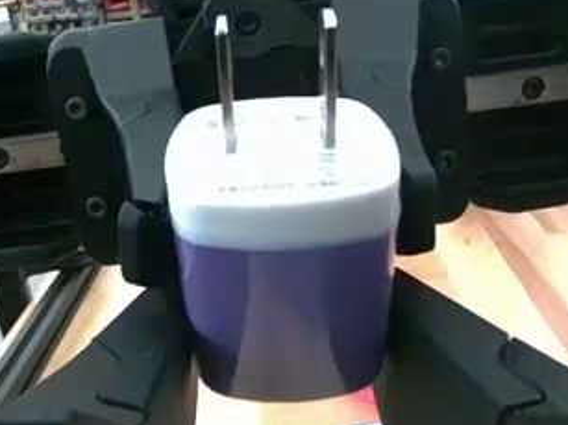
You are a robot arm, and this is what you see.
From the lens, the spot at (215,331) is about 80 millimetres away.
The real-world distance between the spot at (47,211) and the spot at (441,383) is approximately 113 millimetres.
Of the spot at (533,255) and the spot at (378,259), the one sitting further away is the spot at (533,255).
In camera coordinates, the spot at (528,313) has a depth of 399 millimetres.
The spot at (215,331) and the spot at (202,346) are 4 millimetres apart.
